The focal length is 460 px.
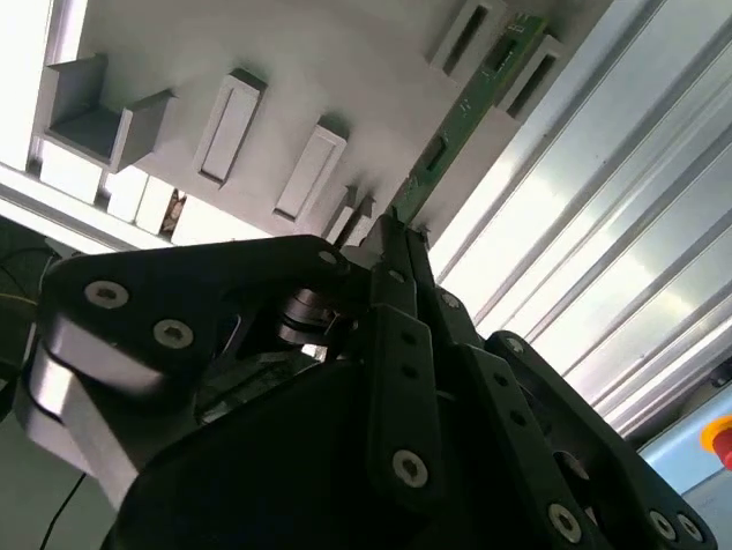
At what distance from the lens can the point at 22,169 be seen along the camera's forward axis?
26.1 cm

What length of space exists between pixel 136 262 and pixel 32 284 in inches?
61.22

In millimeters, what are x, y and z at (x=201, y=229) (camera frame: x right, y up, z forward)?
(-100, 28, 276)

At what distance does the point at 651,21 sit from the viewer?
209 millimetres

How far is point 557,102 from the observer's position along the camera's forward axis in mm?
230

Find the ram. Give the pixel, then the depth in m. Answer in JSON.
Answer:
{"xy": [462, 112], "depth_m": 0.162}

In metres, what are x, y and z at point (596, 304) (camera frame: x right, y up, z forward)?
(0.148, -0.019, 0.292)

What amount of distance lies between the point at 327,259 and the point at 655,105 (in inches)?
8.17

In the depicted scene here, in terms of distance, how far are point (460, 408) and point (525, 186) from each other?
190 mm

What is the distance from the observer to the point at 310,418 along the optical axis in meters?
0.075

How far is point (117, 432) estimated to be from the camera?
0.068 metres

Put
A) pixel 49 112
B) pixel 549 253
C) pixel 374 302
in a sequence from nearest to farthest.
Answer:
1. pixel 374 302
2. pixel 49 112
3. pixel 549 253

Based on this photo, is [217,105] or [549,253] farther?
[549,253]

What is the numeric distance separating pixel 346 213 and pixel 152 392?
6.78 inches

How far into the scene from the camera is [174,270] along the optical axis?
0.087m

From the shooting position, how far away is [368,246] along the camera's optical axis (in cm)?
15.8

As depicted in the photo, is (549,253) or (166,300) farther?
(549,253)

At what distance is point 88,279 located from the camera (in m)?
0.076
